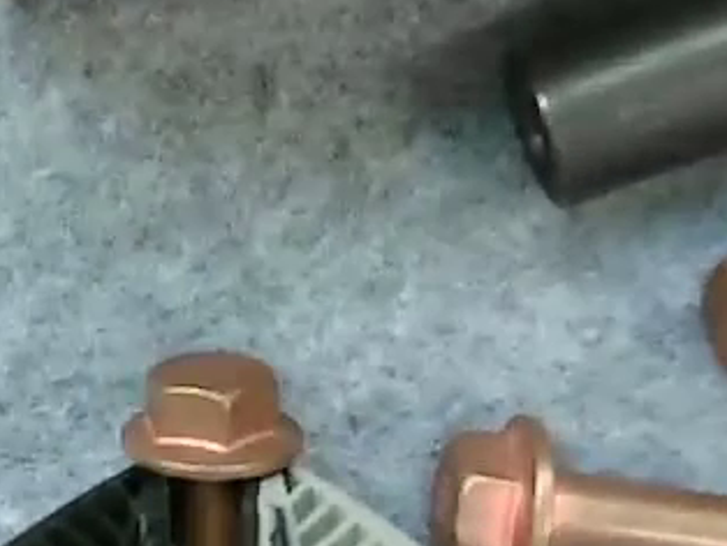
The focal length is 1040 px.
depth from camera for point (x=431, y=514)
Answer:
11.5 cm
Is point (x=406, y=174) less than 21 cm away from where the picture was taken? (yes/no)
Answer:
Yes
What's the depth of point (x=718, y=320) in this frame?
Answer:
11.2 cm
Distance of point (x=438, y=274) from the lens?
Answer:
11.7 cm
Please determine how far apart point (x=431, y=514) and point (x=406, y=174) are.
Answer:
3.7 cm
Is point (x=515, y=100) more than 19 cm from where the picture was taken? (yes/no)
Answer:
No
How far does the camera sit from point (x=471, y=72)?
Answer:
11.4 cm
For this image, determine the depth of point (x=422, y=227).
Answer:
11.6 cm
